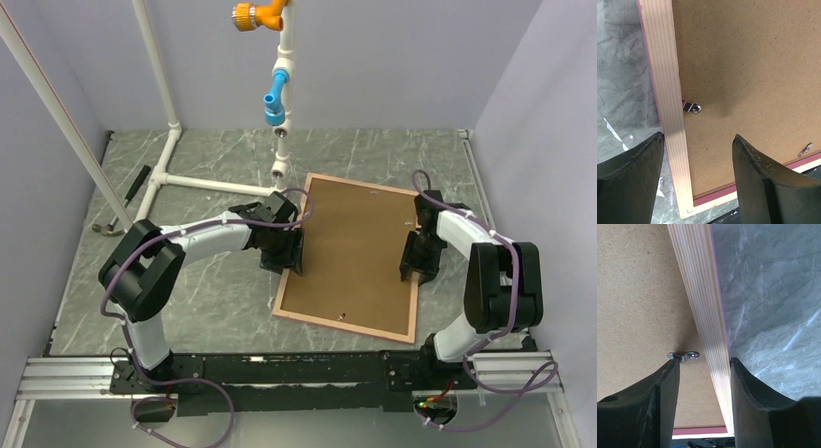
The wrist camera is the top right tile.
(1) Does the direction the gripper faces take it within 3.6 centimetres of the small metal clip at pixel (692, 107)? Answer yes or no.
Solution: Yes
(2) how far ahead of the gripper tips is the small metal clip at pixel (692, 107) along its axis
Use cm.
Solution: 1.7 centimetres
